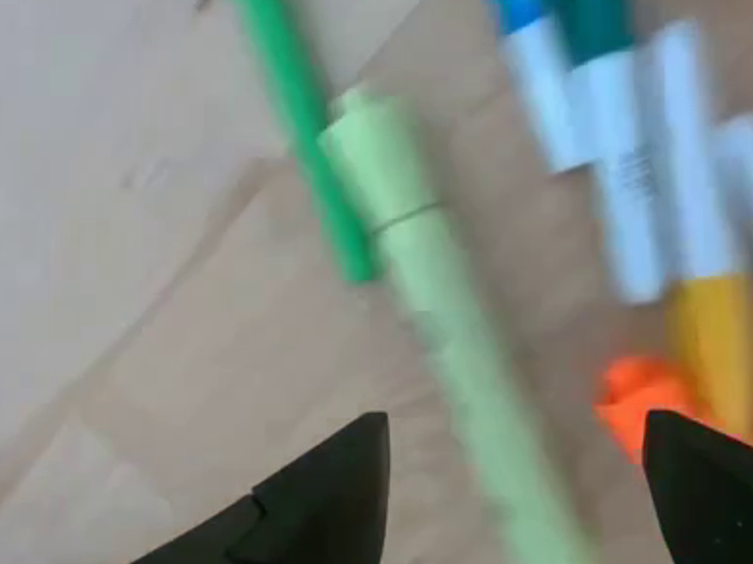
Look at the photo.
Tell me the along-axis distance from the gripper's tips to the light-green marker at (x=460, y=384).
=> 3.9 cm more.
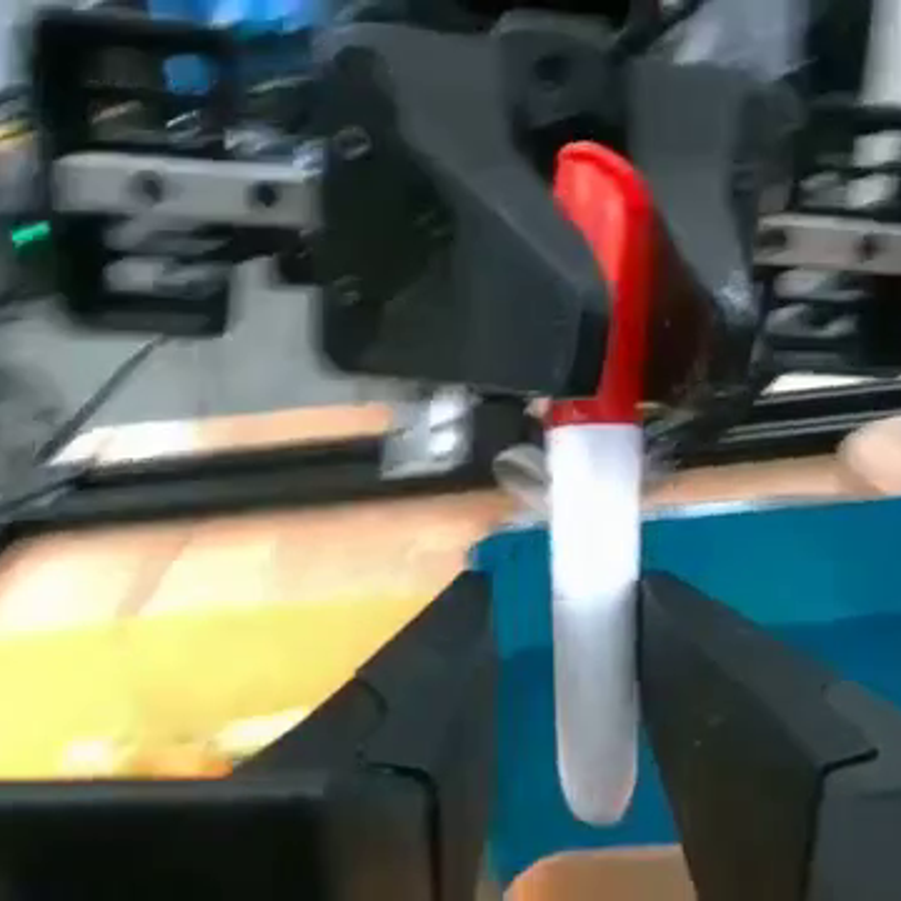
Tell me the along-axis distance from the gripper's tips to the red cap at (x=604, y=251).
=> 0.5 cm more.
